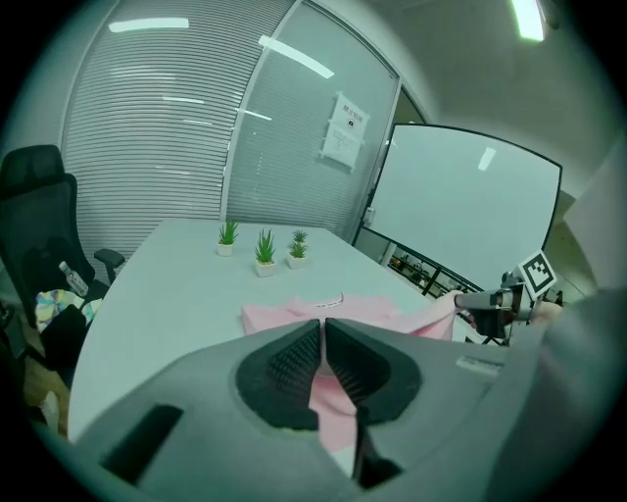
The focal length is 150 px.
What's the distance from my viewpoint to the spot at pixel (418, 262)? 203.0 cm
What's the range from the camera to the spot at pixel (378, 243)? 191.6 cm
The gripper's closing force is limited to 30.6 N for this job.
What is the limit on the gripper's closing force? The closing force is limited to 30.6 N.
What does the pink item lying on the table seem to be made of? Soft fabric
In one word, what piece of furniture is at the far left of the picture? Chair
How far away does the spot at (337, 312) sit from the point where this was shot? 35.3 cm
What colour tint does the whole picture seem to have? A greenish tint
